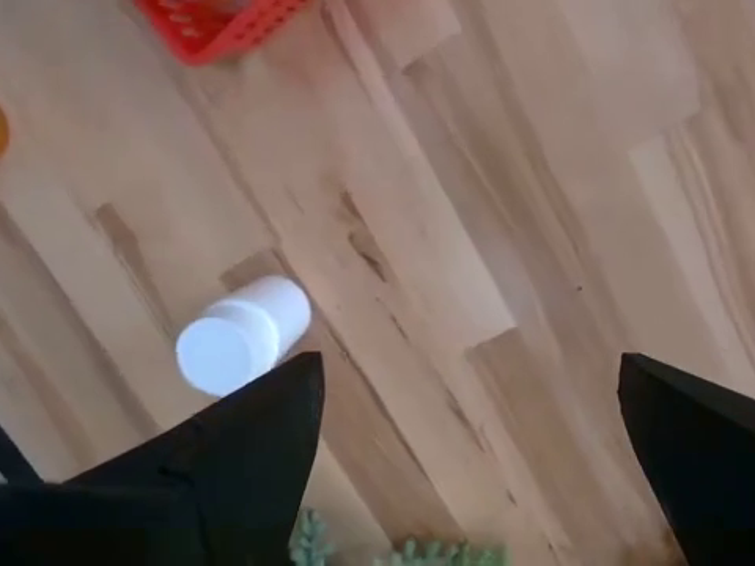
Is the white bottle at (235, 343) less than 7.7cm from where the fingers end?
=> no
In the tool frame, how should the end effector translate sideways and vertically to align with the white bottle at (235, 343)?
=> left by 9.3cm, down by 4.4cm
